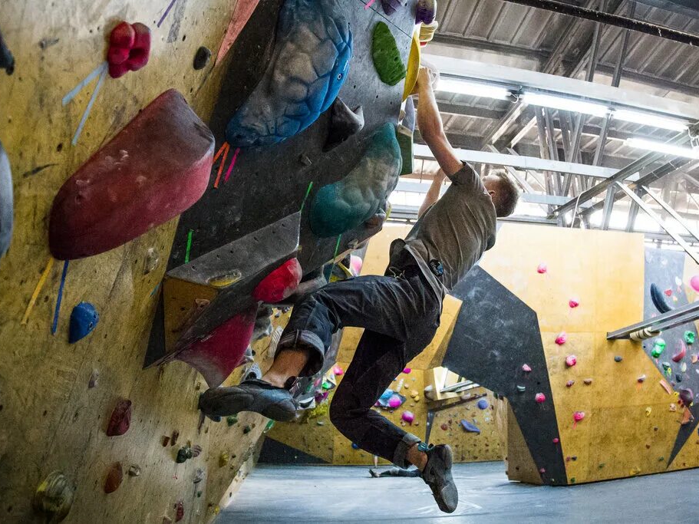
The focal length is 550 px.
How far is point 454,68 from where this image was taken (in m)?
3.77

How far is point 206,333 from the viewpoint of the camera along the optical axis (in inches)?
58.3

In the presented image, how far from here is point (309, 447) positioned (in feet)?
21.1

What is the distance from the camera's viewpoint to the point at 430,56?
391cm

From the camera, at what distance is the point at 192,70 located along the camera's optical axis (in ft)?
3.35

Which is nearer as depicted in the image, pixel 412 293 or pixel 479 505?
pixel 412 293

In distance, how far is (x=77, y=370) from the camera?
1024 millimetres

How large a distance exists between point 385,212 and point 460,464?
5557 mm

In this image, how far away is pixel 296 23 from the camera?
1128 millimetres

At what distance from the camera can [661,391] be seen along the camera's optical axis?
5.03m

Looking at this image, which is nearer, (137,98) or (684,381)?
(137,98)

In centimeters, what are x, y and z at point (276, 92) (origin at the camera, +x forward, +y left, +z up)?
(111, 15, 34)

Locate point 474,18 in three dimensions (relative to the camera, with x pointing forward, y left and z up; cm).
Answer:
(523, -119, 230)

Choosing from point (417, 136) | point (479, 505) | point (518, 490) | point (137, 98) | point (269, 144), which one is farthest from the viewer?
point (417, 136)

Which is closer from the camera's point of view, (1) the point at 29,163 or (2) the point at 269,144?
(1) the point at 29,163

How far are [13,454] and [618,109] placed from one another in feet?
14.3

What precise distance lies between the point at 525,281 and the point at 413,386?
2332 mm

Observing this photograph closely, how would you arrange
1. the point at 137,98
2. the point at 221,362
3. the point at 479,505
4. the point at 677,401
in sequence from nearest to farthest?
the point at 137,98
the point at 221,362
the point at 479,505
the point at 677,401

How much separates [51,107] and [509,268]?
4.45m

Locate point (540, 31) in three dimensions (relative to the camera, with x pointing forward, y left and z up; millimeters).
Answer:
(5487, -1902, 2298)

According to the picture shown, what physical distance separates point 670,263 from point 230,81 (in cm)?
535

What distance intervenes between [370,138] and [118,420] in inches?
39.0

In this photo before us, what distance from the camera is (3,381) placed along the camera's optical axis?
82 cm
